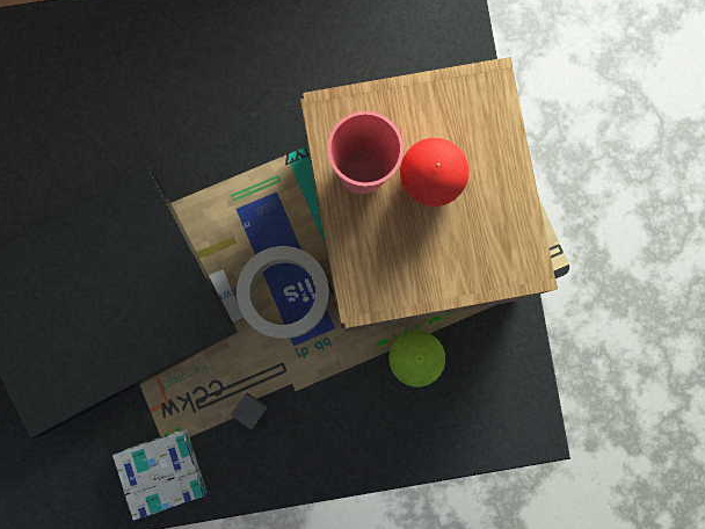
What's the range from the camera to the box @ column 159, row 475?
Roughly 1.13 metres from the viewpoint.
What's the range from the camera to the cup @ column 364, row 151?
Roughly 0.97 metres from the viewpoint.
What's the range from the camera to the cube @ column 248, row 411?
Roughly 1.14 metres from the viewpoint.
